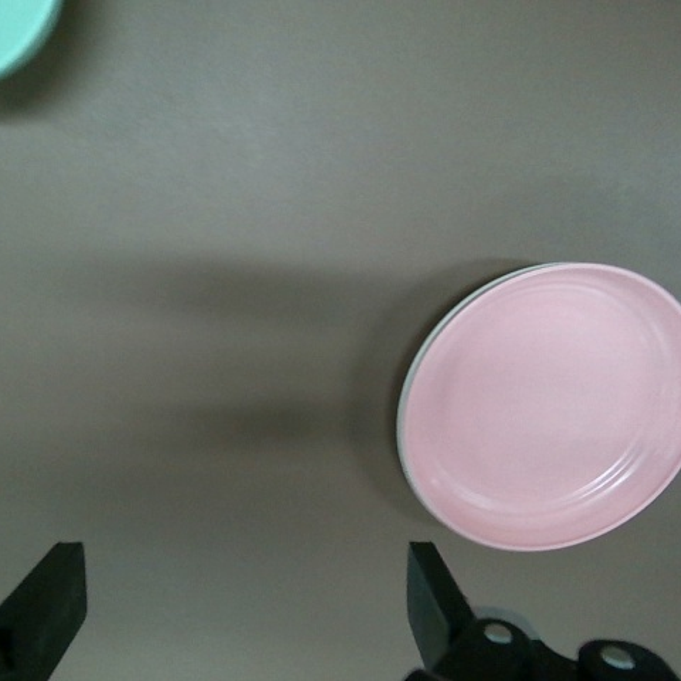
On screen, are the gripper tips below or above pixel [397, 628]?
In the picture, the gripper tips are above pixel [397, 628].
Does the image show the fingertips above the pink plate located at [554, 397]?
No.
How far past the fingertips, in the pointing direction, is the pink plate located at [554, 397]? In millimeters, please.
208 mm forward.
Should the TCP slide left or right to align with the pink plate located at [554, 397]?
Easy: right.
